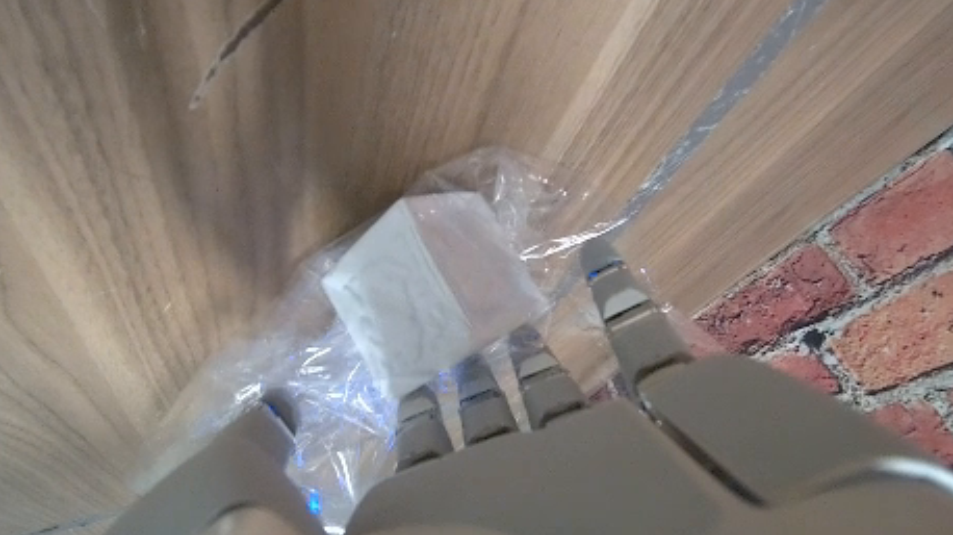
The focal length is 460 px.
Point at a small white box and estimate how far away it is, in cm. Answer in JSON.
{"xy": [413, 292], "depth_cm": 11.4}
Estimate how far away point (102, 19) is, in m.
0.08
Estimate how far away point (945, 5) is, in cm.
14.8
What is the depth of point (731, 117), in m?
0.16
